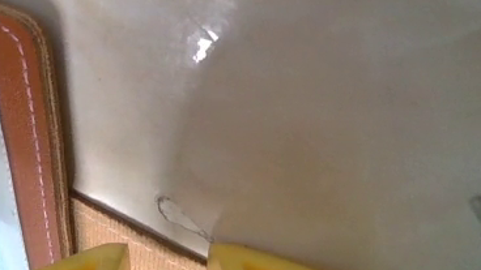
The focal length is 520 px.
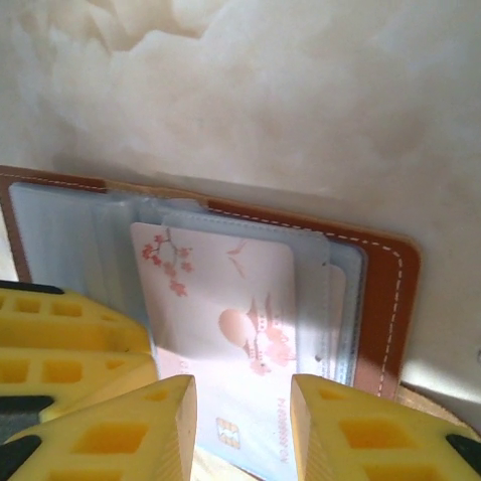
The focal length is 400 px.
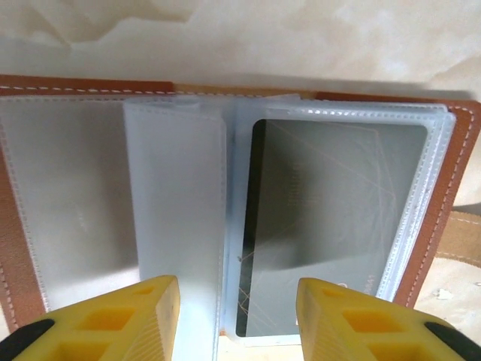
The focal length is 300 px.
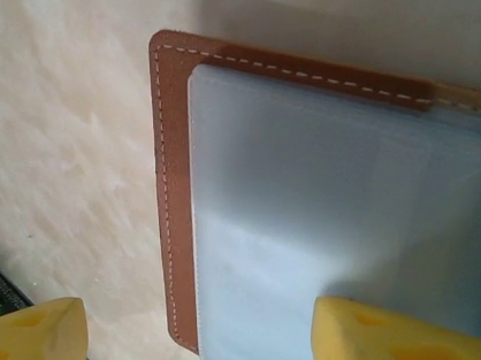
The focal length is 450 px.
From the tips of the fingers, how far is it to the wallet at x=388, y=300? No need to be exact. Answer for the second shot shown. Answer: 40 mm.
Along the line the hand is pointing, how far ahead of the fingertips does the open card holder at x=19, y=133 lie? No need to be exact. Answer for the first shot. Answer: 15 mm.
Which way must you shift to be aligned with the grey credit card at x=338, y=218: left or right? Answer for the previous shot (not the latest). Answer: Right.
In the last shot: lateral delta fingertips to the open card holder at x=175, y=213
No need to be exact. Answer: Left by 6 mm.
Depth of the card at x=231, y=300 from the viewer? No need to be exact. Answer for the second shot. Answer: 111 mm.
